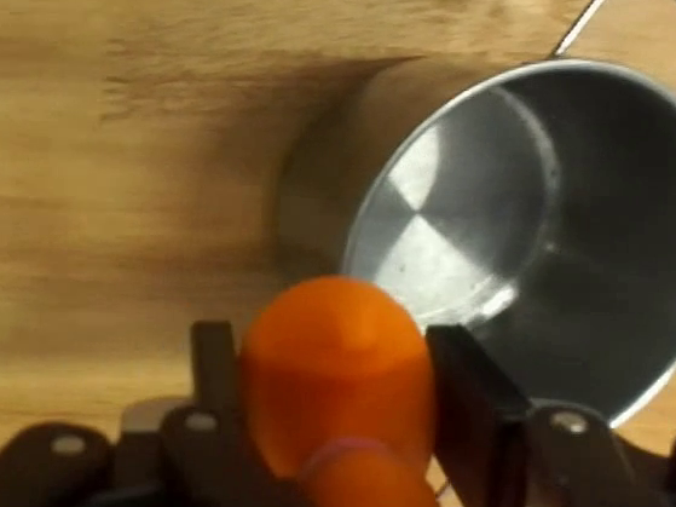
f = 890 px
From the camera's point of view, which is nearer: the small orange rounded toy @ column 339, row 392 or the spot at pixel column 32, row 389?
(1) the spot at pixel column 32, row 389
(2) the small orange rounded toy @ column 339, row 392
2
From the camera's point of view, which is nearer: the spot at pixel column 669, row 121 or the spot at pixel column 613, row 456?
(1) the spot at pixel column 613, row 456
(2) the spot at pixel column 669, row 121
1
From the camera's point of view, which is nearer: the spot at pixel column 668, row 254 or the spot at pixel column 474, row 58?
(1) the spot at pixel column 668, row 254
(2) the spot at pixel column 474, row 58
1
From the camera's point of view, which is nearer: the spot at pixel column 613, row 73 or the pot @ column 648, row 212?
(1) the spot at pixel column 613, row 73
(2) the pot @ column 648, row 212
1
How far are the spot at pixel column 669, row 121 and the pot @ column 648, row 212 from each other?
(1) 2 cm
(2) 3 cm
2
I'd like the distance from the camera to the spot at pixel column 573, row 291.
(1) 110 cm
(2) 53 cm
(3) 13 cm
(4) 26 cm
4
